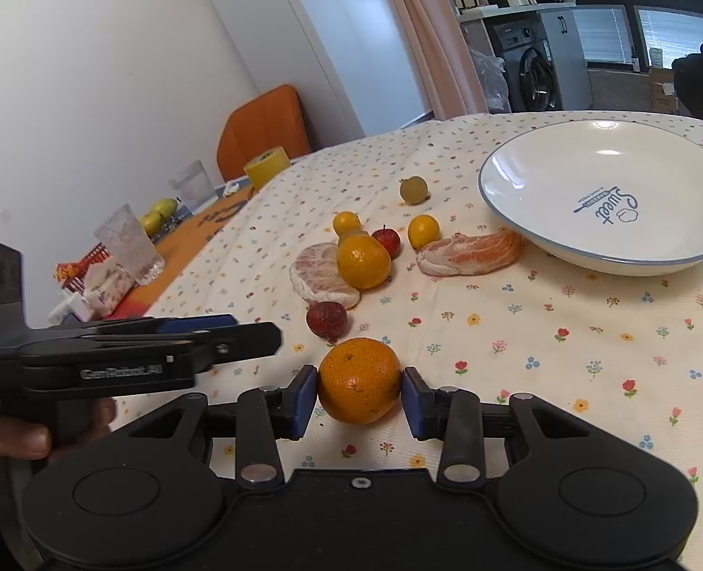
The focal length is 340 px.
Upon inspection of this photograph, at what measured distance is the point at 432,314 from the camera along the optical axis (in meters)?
0.206

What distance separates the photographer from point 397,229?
0.293 m

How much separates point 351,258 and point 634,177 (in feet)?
0.801

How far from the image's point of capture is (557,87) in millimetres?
1500

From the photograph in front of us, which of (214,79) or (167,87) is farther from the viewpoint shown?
(214,79)

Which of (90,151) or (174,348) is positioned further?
(90,151)

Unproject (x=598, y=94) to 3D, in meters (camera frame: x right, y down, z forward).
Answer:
(1.797, -1.418, 1.759)

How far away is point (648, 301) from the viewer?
13.8 centimetres

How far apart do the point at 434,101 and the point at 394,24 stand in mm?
321

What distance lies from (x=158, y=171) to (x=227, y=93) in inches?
16.43

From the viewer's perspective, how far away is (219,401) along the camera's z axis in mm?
223

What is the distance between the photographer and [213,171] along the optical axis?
1265 millimetres

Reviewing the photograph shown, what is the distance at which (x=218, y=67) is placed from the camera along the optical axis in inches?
43.85

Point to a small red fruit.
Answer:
(387, 241)

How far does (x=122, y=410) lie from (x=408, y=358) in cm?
27.1

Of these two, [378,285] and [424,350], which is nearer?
[424,350]

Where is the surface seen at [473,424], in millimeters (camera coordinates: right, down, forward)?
(29, 33, 74)

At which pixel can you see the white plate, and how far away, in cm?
(560, 170), 24.4 cm

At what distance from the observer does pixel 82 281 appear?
58.2 cm
